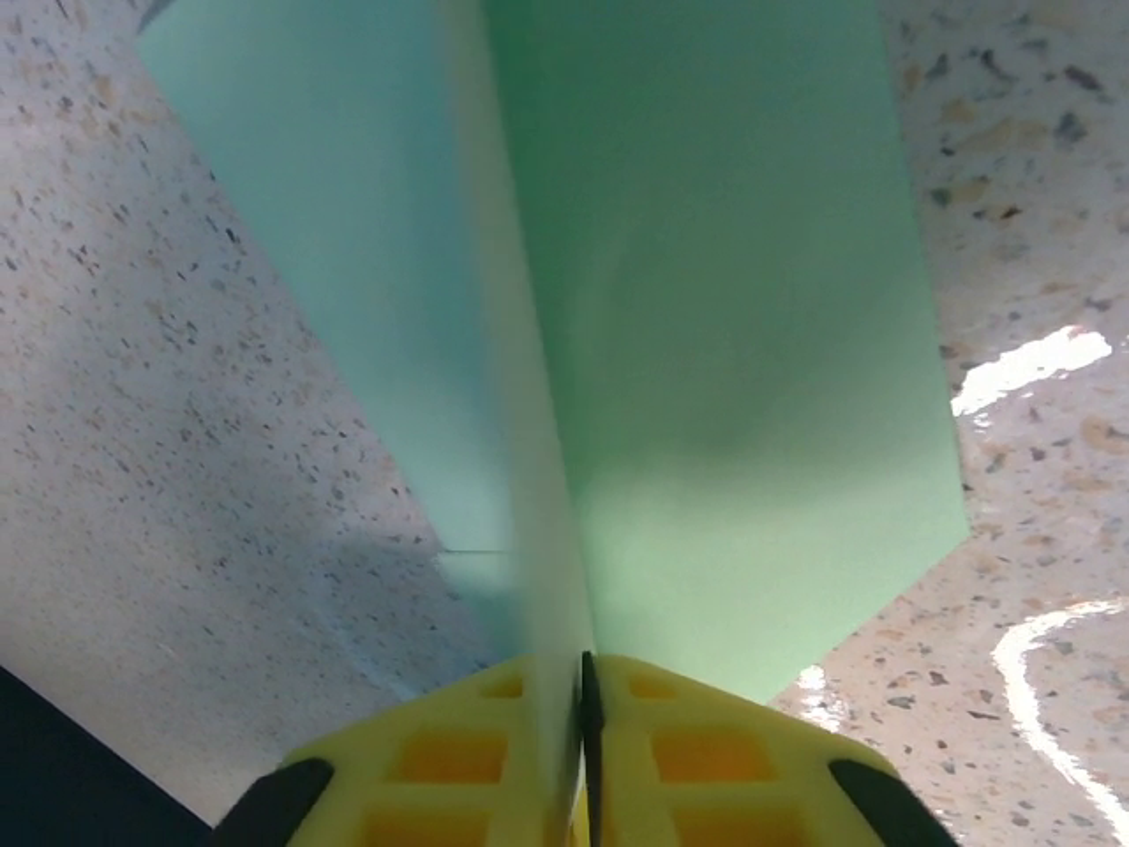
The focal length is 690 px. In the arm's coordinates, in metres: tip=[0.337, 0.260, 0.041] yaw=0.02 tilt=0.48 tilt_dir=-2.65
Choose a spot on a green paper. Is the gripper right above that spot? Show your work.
Green paper: pixel (727, 269)
Going straight down, the gripper lands at: (656, 531)
Offset right in the picture ≈ 0.006 m
Offset up in the picture ≈ 0.049 m
Picture right, in the arm's axes = (cos(yaw), sin(yaw)) = (cos(0.02), sin(0.02)) = (1.000, 0.020)
Picture up, in the arm's axes = (-sin(yaw), cos(yaw)) = (-0.020, 1.000)
Move = offset right × picture right + offset up × picture up = 0.006 × (1.000, 0.020) + 0.049 × (-0.020, 1.000) = (0.005, 0.049) m
Target = tip + move = (0.337, 0.260) + (0.005, 0.049) = (0.342, 0.309) m
Distance to move = √(0.005² + 0.049²) = 0.049 m
Lined up (within 0.02 m)? 0.049 ≥ 0.02, so no
